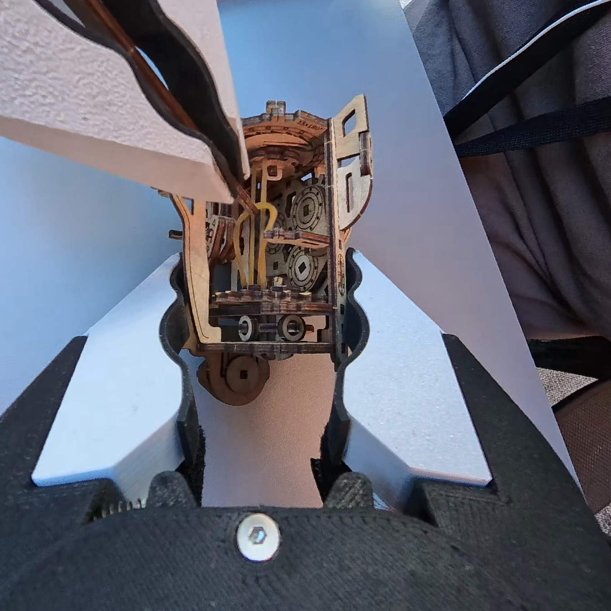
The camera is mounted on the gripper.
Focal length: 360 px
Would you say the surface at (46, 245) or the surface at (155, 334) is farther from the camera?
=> The surface at (46, 245)
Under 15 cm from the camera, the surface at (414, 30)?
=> No
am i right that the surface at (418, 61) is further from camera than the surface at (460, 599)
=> Yes
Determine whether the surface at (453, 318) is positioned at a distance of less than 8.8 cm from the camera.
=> No
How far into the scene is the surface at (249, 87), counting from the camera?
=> About 18.3 cm
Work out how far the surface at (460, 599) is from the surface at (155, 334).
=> About 7.6 cm
